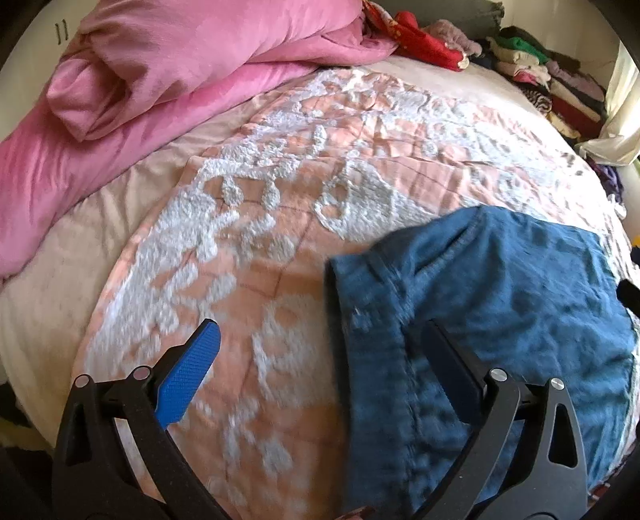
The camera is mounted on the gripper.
Operator: Quick check: how far is the elastic waistband at (360, 320) from the bedspread at (280, 248)?
Robot: Roughly 81 mm
Operator: I'd like to know which is nearer the camera: the bedspread at (280, 248) or the elastic waistband at (360, 320).
Robot: The elastic waistband
Operator: I want to know how far the point at (434, 421) is from the camera.
Robot: Roughly 102 mm
Operator: In terms of distance to the camera, which is greater: the point at (521, 263) or the point at (468, 401)?
Robot: The point at (521, 263)
Operator: how far the point at (158, 158) from the point at (434, 421)
Robot: Roughly 379 mm
Operator: Tell me the distance from the viewpoint to the point at (403, 199).
Robot: Roughly 202 mm
Operator: Depth of the point at (299, 329) from the viewer?
Robot: Roughly 150 mm
